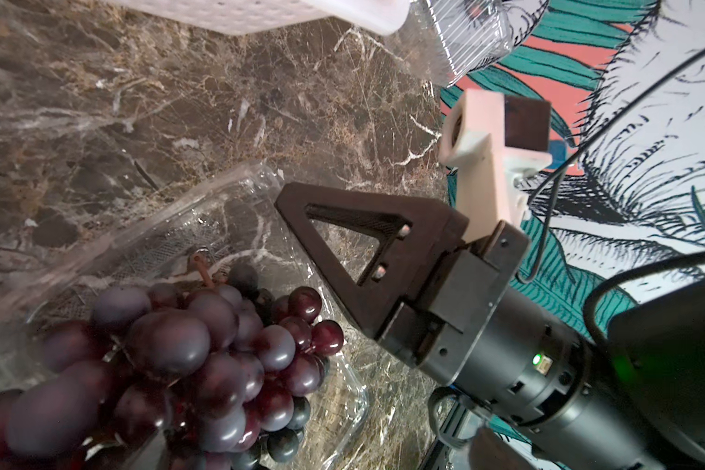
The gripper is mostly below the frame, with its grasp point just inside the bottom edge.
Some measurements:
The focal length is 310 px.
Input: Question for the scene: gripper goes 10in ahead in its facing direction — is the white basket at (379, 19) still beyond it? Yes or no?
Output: No.
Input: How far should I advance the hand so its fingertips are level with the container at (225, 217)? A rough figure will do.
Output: 13cm.
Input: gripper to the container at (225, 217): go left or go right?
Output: Left.
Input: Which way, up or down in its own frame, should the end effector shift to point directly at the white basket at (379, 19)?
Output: Up.
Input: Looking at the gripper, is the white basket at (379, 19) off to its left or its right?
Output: Right.
